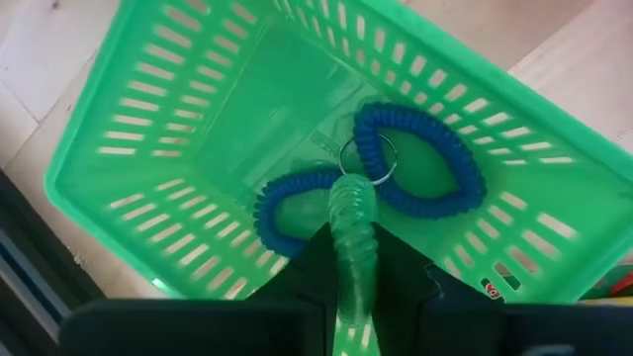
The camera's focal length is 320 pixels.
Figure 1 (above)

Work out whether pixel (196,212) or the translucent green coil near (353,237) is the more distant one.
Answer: pixel (196,212)
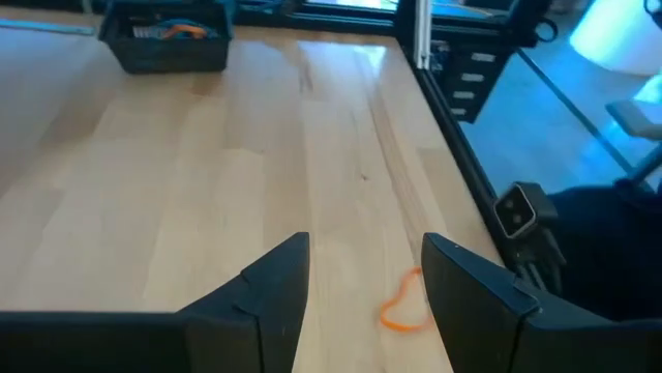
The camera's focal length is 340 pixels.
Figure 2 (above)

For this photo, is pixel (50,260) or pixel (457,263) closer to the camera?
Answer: pixel (457,263)
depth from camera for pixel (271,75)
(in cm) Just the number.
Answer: 48.5
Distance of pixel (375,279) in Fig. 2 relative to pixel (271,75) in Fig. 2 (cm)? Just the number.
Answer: 33.1
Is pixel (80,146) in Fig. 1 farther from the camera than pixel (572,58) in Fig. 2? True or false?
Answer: false
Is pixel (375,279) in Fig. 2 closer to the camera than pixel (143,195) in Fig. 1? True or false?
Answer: false
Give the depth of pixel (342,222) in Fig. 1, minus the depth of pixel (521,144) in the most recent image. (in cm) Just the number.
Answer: -166.9
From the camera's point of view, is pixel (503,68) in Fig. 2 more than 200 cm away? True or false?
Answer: false
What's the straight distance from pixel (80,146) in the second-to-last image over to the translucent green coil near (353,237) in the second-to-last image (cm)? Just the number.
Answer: 9.9
